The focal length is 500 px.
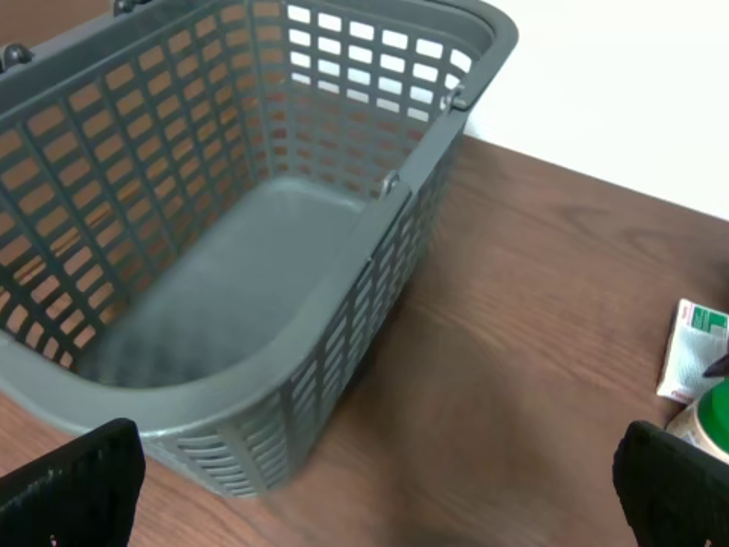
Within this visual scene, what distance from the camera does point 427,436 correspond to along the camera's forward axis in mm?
458

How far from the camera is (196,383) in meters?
0.183

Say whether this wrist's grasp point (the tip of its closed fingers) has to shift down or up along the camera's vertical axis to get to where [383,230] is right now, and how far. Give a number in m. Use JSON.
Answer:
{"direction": "up", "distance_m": 0.054}

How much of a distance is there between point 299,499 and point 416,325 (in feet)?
0.691

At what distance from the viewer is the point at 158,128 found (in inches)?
17.80

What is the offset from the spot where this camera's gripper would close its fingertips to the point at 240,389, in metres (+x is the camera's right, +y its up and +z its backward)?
(-0.047, -0.009, -0.086)

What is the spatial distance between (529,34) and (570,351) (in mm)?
403

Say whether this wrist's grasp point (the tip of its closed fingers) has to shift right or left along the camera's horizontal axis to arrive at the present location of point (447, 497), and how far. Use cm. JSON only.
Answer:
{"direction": "right", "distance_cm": 7.0}

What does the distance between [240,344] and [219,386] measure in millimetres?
313

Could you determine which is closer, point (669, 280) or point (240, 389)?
point (240, 389)

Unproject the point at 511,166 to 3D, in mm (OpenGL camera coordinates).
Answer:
(216, 158, -721)

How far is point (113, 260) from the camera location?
0.454 meters

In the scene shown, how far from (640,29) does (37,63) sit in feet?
1.975

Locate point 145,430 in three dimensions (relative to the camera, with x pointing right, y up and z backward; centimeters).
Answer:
(-7.6, -5.4, -17.2)

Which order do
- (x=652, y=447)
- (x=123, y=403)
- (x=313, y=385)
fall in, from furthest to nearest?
(x=313, y=385) > (x=123, y=403) > (x=652, y=447)

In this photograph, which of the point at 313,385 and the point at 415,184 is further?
the point at 313,385

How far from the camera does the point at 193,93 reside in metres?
0.477

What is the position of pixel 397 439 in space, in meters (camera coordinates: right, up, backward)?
(0.030, -0.154, -0.455)

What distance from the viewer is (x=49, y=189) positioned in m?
0.377

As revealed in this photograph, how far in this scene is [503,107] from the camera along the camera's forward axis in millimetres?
709

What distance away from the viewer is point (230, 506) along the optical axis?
416 mm

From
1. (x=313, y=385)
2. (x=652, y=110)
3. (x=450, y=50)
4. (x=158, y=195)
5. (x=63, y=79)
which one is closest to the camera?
(x=313, y=385)

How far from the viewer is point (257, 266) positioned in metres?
0.549

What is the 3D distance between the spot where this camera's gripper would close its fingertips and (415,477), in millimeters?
371

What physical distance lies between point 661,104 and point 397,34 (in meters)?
0.367

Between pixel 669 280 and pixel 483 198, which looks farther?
pixel 483 198

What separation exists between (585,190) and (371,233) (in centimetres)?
55.6
